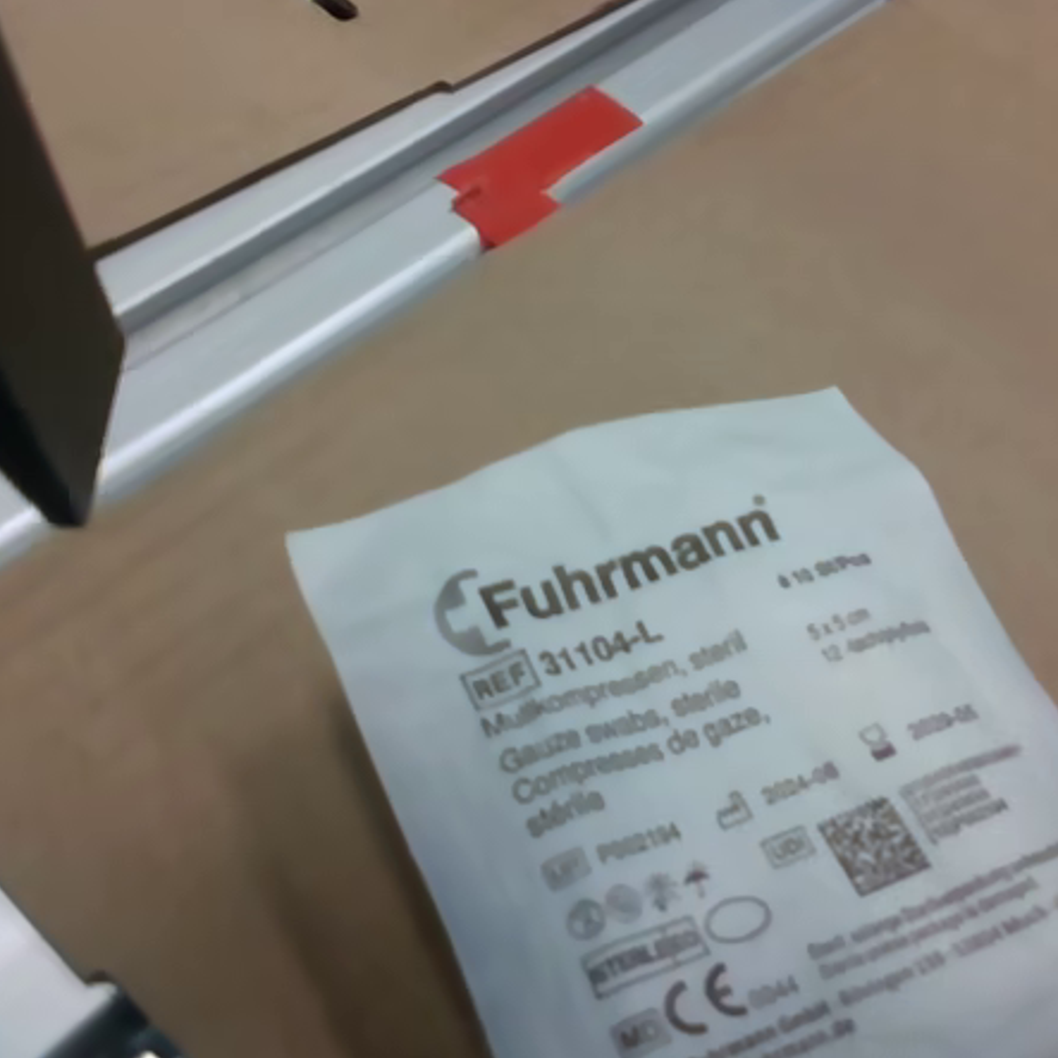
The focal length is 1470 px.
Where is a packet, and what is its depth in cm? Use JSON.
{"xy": [753, 820], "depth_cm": 14.9}
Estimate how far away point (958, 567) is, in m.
0.171
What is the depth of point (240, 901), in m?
0.167
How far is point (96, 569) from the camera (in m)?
0.190
